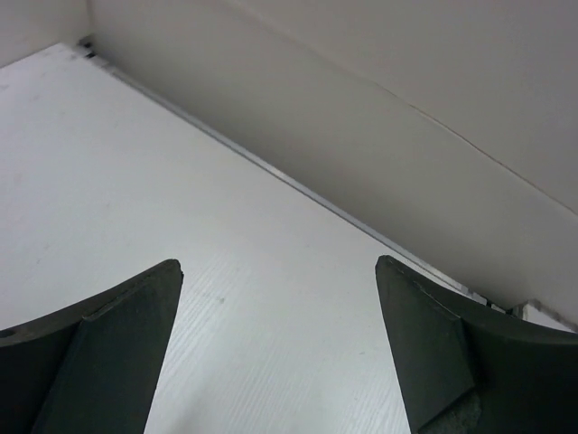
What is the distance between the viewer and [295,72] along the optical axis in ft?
1.401

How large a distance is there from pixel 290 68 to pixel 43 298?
35.2cm

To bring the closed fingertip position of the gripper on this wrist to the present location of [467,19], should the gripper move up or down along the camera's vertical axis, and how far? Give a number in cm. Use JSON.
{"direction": "up", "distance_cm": 19.5}

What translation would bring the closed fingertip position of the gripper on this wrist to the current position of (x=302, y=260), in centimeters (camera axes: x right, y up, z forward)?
(1.9, -2.8, 25.8)

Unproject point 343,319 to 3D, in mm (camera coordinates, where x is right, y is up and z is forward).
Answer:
(57, -108, 385)

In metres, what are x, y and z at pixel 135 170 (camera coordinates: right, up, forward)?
(-0.177, 0.056, 0.404)

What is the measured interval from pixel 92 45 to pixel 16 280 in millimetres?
382

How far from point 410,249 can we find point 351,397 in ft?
0.874

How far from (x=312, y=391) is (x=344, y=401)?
0.108ft

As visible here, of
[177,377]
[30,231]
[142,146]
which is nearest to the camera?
[177,377]

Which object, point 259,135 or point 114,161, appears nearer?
point 114,161

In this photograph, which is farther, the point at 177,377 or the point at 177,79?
the point at 177,79

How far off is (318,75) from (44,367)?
40.8cm

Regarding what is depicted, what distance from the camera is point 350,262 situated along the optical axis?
0.425 metres

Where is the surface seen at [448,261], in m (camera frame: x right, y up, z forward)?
(0.235, -0.063, 0.530)

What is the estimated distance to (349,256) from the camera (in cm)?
43.0

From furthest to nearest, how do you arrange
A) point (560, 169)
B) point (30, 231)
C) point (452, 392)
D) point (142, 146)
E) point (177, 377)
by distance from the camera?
point (142, 146), point (560, 169), point (30, 231), point (177, 377), point (452, 392)

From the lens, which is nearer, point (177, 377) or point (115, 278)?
point (177, 377)

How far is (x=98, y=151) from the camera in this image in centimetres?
40.4

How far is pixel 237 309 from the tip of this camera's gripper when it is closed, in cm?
22.6

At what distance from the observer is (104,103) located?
440 mm

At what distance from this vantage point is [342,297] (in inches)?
15.68

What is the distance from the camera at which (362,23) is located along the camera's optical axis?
13.86 inches

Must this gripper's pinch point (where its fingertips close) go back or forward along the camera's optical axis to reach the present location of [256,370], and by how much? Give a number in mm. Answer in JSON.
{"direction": "forward", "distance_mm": 185}

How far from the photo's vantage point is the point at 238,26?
1.364 feet

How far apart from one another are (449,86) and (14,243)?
0.448m

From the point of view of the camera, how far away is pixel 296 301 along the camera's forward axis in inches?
14.99
